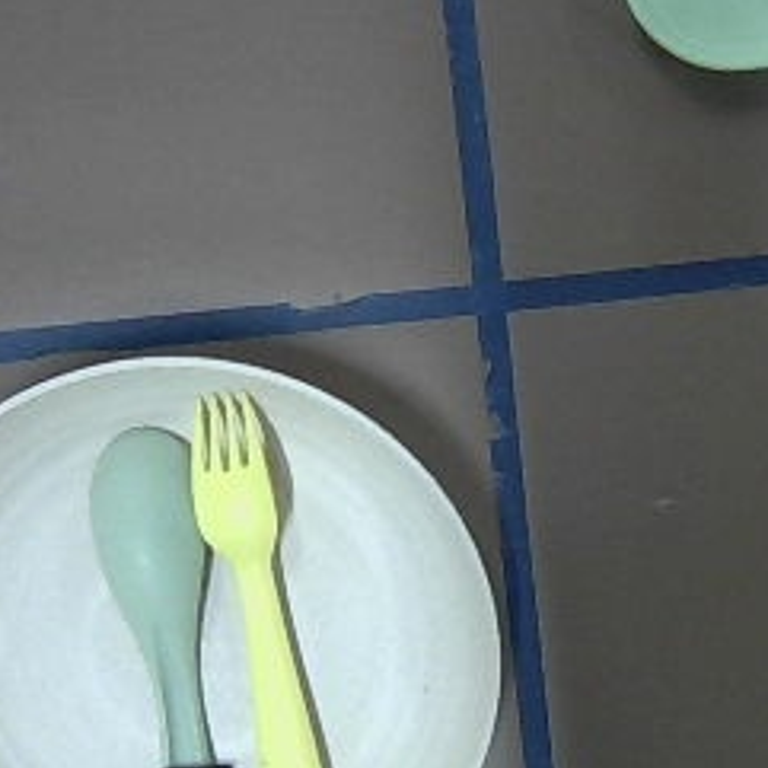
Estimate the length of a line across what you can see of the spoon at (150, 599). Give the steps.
Physical span ≈ 2.6 cm
Edges: (119, 605), (203, 589)
Span in the image = √((203 − 119)² + (605 − 589)²) = 86 px
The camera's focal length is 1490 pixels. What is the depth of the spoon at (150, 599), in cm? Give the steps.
Distance from the camera = focal length × physical span / span in the image = 1490 × 2.6 / 86 = 45.0 cm
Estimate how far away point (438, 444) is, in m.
0.484
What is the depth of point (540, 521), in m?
0.490
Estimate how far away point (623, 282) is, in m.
0.477
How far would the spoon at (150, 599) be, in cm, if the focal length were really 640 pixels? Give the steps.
Distance from the camera = focal length × physical span / span in the image = 640 × 2.6 / 86 = 19.3 cm
